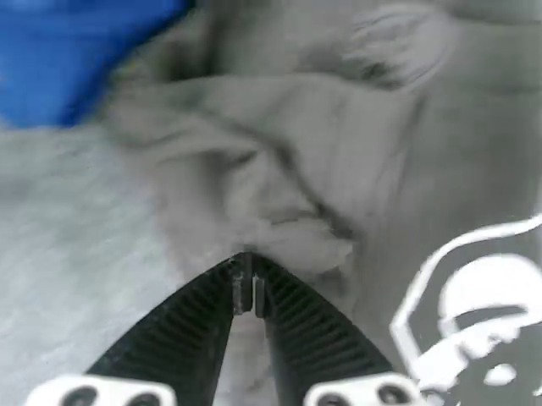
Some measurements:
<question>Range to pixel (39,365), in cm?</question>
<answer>Approx. 18.6 centimeters.</answer>
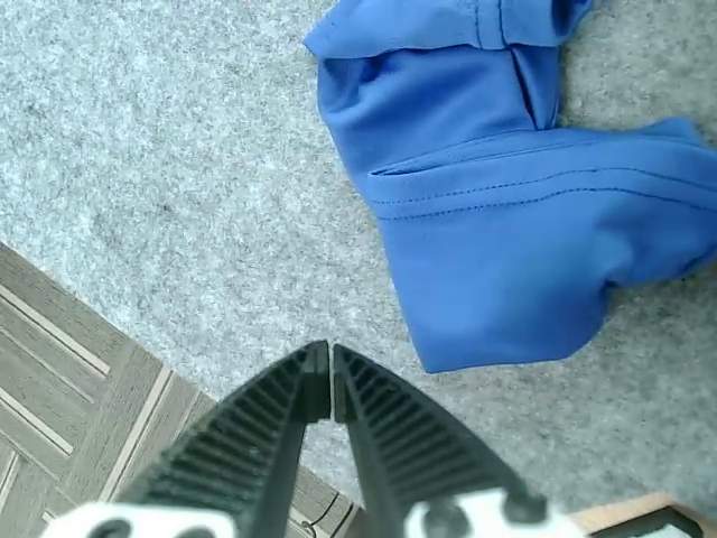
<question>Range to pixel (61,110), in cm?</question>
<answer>Approx. 29.2 centimeters.</answer>
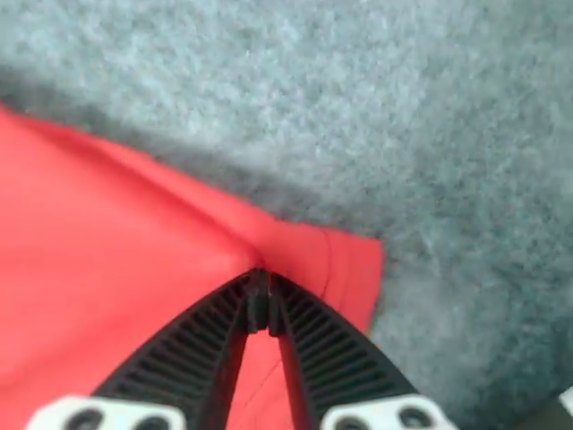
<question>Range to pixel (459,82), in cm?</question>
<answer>Approx. 12.2 centimeters.</answer>
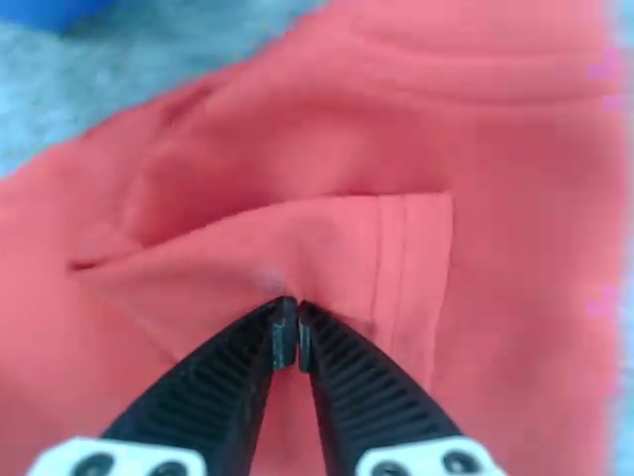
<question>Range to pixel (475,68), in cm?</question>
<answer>Approx. 11.9 centimeters.</answer>
